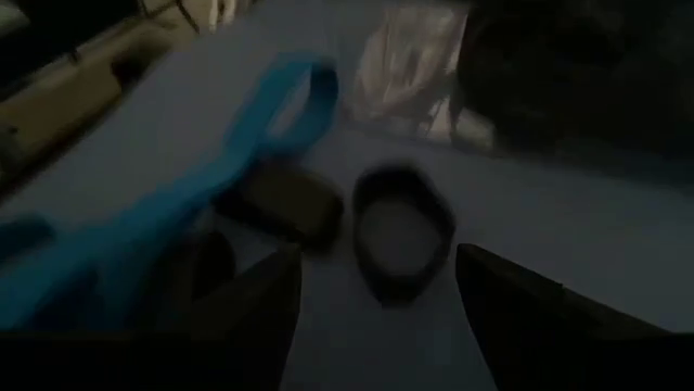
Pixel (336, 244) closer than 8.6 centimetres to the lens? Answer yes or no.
no
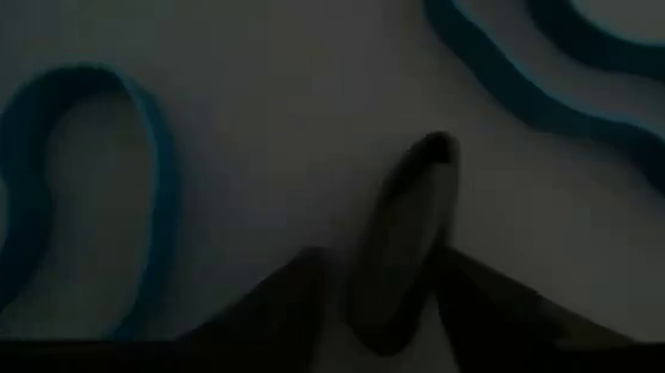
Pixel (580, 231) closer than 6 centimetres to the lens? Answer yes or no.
no
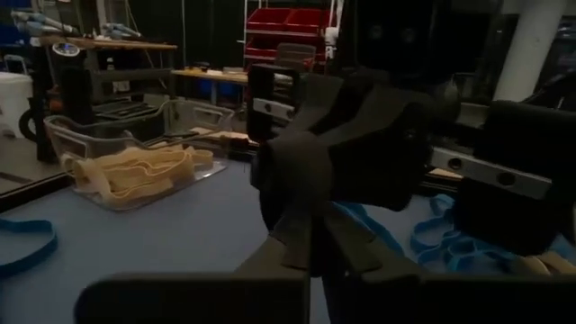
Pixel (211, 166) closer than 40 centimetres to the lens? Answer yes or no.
no
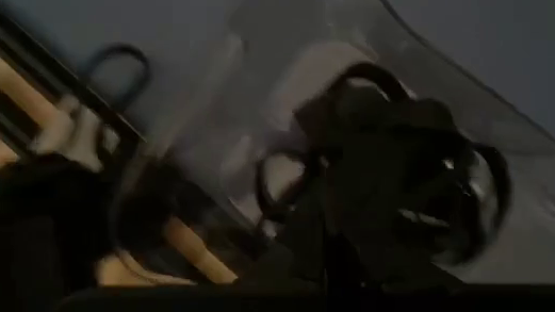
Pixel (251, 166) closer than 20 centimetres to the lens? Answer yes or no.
no
